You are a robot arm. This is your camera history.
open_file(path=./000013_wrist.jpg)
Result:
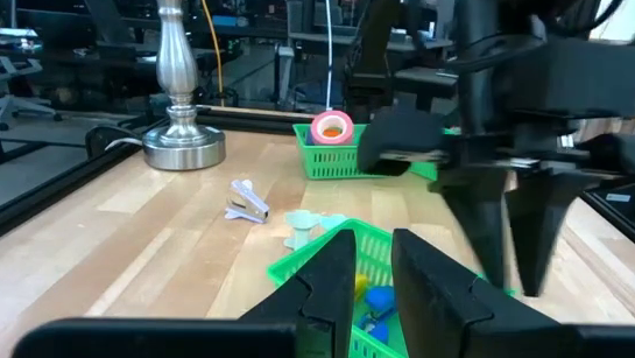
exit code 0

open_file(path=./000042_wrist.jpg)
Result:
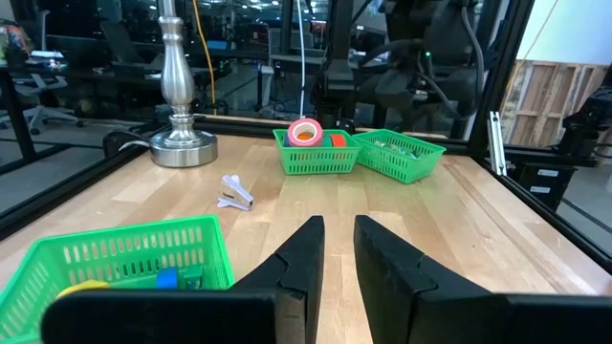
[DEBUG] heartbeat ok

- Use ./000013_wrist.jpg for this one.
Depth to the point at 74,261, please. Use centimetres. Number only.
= 37.4
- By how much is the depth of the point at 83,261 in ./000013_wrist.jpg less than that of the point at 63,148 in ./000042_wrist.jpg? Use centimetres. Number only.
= 241.2
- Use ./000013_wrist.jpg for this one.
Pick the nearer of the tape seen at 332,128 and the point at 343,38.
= tape seen at 332,128
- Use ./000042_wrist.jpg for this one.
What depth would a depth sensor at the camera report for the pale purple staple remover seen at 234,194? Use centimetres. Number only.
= 45.5
